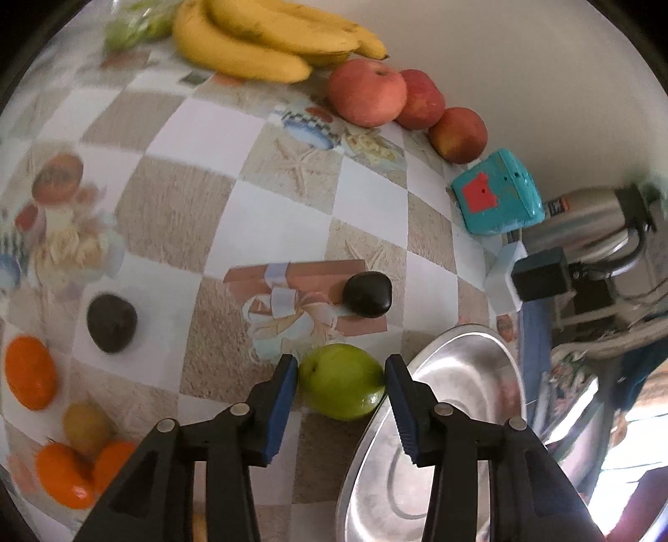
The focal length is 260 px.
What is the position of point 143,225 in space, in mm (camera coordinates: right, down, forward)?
(-104, -37, 105)

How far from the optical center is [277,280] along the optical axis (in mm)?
138

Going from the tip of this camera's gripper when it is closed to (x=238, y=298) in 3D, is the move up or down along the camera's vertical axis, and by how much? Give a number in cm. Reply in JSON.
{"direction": "up", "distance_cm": 3.2}

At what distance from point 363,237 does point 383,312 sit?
0.187ft

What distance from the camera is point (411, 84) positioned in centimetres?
19.7

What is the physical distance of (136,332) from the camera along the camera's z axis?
9.6 cm

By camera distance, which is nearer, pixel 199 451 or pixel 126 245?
pixel 199 451

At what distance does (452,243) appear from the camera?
0.23 m

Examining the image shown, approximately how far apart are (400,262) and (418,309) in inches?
1.51

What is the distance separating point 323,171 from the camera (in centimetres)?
16.9

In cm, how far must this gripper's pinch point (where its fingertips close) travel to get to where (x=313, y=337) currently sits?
2.1

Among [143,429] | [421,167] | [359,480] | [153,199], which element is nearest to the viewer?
[143,429]

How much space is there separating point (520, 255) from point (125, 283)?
0.38 metres

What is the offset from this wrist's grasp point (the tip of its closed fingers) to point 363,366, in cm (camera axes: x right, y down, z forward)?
(1.2, -0.2, -1.8)

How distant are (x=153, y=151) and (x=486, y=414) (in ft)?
1.17

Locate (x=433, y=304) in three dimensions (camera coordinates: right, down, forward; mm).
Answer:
(76, 9, 197)

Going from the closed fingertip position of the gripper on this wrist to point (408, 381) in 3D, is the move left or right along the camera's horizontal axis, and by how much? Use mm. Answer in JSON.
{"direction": "right", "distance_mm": 28}

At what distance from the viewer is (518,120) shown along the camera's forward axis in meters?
0.25

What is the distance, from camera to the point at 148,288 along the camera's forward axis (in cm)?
10.3

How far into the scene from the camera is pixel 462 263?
0.771 ft

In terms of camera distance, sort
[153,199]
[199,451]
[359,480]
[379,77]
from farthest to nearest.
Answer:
1. [379,77]
2. [359,480]
3. [153,199]
4. [199,451]

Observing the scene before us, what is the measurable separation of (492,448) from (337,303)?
11.5cm

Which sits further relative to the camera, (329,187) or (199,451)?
(329,187)

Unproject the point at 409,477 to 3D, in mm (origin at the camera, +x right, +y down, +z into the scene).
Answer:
(55, 142, 155)

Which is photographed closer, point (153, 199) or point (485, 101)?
point (153, 199)

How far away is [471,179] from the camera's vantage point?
235 millimetres

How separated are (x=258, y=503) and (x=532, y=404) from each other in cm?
39.7
